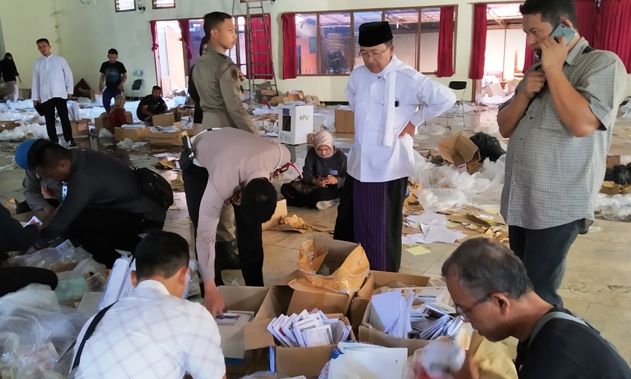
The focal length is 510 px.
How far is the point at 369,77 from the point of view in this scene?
2727 mm

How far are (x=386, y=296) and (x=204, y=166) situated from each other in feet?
3.45

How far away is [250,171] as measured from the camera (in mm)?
2280

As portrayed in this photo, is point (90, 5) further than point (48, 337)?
Yes

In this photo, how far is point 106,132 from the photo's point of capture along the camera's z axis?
9.00 metres

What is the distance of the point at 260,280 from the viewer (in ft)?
9.03

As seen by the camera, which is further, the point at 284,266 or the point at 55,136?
the point at 55,136

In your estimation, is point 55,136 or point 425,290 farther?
point 55,136

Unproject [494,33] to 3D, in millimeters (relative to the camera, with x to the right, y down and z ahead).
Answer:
(6260, -5440, 18056)

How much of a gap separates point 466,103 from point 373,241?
455 inches

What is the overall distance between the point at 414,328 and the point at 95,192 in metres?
2.01

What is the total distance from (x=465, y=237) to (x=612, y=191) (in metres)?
1.87

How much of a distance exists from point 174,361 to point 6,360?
1.17 m

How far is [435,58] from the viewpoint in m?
13.7

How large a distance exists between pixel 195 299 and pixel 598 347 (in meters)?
2.28

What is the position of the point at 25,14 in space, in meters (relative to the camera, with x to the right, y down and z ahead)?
(-9.15, -5.51, 16.28)

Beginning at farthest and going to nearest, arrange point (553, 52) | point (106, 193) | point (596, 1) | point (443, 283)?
point (596, 1) > point (106, 193) > point (443, 283) > point (553, 52)

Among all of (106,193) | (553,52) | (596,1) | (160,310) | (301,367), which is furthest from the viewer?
(596,1)

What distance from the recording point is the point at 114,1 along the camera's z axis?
16.5 meters

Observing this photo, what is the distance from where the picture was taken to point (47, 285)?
2.71 m

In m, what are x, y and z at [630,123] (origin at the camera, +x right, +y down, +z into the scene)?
(5.97, -1.26, 9.76)

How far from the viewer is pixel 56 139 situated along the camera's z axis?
7.65m

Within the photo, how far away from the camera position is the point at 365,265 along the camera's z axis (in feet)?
8.26
